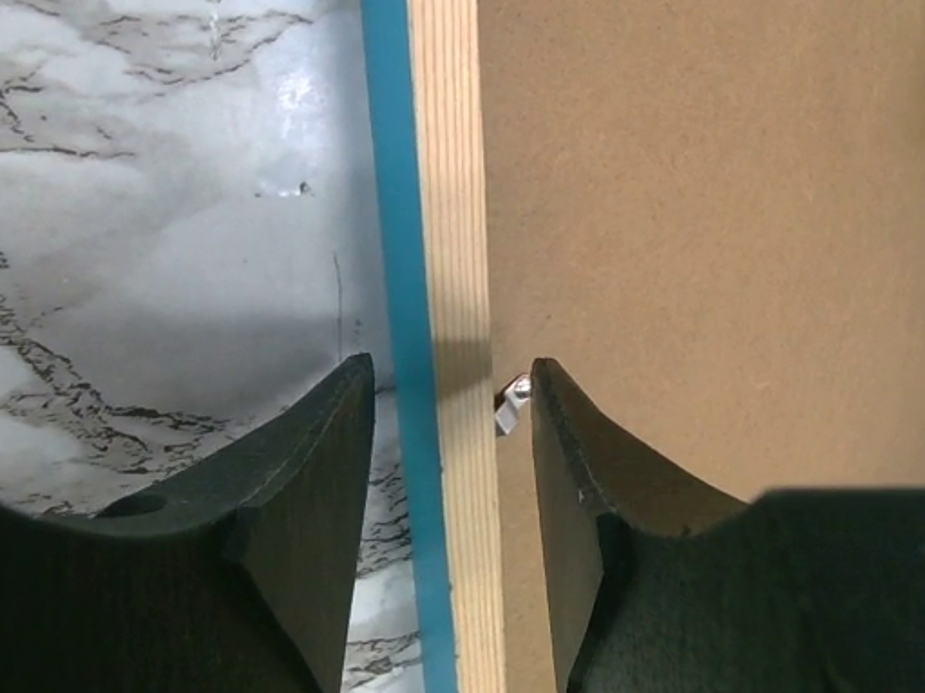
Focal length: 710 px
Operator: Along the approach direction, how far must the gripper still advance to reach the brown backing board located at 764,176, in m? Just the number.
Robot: 0.074
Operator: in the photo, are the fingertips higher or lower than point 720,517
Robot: higher
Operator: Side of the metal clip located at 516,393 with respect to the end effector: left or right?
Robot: right
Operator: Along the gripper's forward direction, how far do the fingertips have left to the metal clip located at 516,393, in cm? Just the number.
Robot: 1.0
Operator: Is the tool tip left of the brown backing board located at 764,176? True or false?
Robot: true
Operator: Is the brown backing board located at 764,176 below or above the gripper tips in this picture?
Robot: above
